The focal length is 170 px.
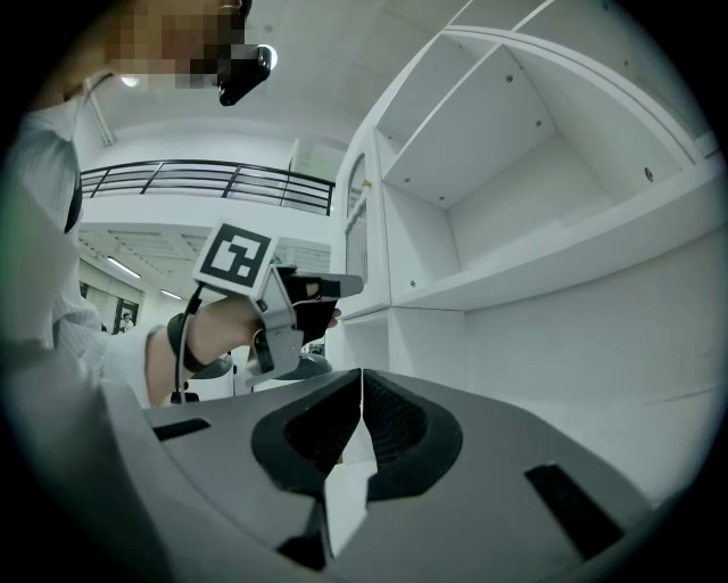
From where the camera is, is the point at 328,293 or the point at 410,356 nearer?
the point at 328,293

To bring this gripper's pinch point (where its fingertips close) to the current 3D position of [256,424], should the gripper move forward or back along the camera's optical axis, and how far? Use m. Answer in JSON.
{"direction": "back", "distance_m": 0.059}

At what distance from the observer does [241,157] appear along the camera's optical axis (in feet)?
6.805

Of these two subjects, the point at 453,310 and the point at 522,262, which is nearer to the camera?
the point at 522,262

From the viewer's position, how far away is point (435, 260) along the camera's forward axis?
39.3 centimetres

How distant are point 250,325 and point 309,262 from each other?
275.5cm

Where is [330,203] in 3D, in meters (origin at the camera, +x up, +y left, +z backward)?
(1.337, 0.534, -2.499)

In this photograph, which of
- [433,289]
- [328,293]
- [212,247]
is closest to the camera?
[212,247]

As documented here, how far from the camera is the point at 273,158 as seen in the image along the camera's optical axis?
7.691 ft

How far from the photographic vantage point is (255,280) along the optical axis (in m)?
0.132

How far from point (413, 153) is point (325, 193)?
104.90 inches

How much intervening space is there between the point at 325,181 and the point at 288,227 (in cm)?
124.1

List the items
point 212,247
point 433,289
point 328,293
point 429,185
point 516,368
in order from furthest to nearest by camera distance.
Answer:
point 429,185, point 516,368, point 433,289, point 328,293, point 212,247

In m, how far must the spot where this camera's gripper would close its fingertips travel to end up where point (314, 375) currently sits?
1.013

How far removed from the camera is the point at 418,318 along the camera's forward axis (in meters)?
0.323

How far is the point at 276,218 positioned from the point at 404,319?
7.035ft

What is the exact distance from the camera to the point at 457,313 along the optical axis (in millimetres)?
379

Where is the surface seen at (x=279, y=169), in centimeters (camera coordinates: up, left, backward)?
(192.4, 137.1, -227.0)

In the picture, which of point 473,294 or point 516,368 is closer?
point 473,294

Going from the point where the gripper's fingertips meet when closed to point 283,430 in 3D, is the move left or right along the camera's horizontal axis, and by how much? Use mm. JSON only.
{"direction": "left", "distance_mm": 21}

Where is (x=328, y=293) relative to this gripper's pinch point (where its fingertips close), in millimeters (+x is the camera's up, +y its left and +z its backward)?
(48, 33, -78)

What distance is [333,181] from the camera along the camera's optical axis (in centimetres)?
275.1

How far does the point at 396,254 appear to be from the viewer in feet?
1.123

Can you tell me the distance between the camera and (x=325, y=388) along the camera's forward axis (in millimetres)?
83

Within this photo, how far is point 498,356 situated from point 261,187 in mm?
3064

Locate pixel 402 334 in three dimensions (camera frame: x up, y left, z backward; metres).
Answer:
(-0.081, -0.067, -0.298)

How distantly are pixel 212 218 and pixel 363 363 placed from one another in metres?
2.342
